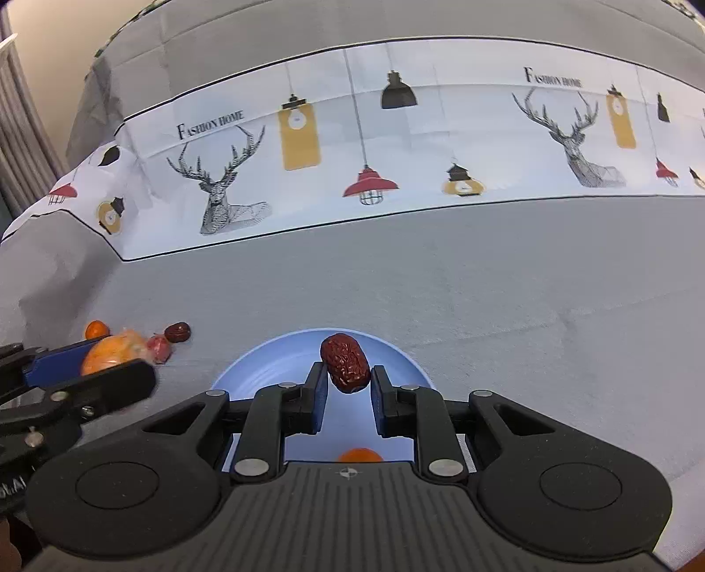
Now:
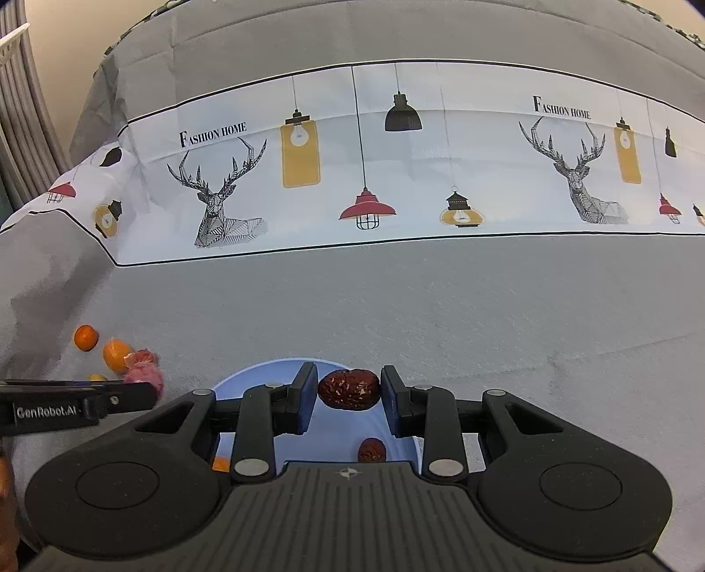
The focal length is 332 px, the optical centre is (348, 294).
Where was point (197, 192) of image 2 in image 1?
[199, 183]
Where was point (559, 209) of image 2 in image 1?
[558, 175]
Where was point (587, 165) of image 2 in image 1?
[582, 132]
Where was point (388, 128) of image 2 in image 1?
[384, 106]
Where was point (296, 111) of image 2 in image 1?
[292, 95]
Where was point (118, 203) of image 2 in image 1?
[120, 200]
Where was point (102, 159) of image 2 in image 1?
[100, 158]
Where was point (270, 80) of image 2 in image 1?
[264, 67]
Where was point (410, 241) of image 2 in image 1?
[414, 212]
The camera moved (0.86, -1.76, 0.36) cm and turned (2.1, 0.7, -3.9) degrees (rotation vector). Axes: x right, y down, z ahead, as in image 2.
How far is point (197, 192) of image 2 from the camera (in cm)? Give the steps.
Match in image 1: (199, 183)
Lens distortion: too large to triangulate
Depth ~ 53.0 cm
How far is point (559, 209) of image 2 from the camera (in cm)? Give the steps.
Match in image 1: (558, 175)
Lens distortion: too large to triangulate
Depth ~ 44.0 cm
